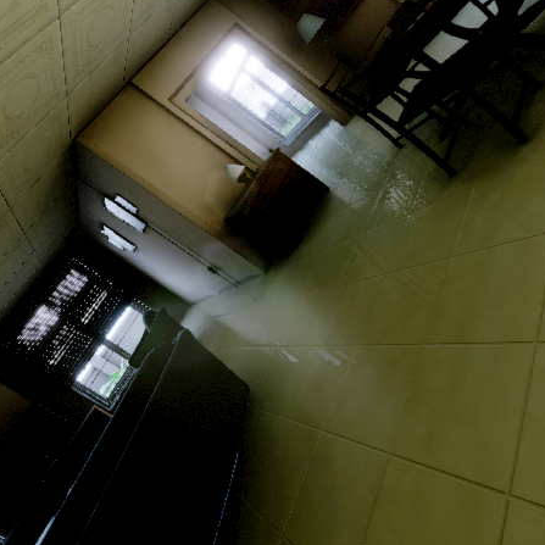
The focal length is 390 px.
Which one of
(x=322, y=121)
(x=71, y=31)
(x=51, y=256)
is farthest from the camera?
(x=322, y=121)

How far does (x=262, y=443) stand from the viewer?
2.65m

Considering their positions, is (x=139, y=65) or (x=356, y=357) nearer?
(x=356, y=357)

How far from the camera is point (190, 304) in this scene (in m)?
8.35

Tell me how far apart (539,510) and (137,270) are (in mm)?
7770

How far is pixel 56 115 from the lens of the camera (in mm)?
3419

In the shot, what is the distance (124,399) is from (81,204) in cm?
472

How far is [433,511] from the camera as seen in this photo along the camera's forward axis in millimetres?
1474

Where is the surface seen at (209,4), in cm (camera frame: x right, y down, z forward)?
(-93, -395, 525)

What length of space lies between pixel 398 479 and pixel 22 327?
7434 millimetres

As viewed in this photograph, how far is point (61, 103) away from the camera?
335 cm

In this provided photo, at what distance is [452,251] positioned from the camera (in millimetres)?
2146

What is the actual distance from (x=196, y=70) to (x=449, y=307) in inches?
183

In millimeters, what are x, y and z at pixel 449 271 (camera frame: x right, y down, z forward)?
(875, -21, 2083)

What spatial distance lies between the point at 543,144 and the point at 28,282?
7.30m

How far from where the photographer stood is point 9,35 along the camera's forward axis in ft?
7.07

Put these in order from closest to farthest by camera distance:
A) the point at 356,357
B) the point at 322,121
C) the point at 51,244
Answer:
the point at 356,357 < the point at 51,244 < the point at 322,121

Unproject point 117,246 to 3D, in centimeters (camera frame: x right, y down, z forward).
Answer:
(-300, -51, 724)

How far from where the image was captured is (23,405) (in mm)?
6774

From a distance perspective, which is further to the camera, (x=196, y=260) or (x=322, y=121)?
(x=322, y=121)

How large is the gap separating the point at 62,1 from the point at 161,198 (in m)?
2.33

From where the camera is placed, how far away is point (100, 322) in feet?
24.9

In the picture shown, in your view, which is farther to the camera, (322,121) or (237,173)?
(322,121)
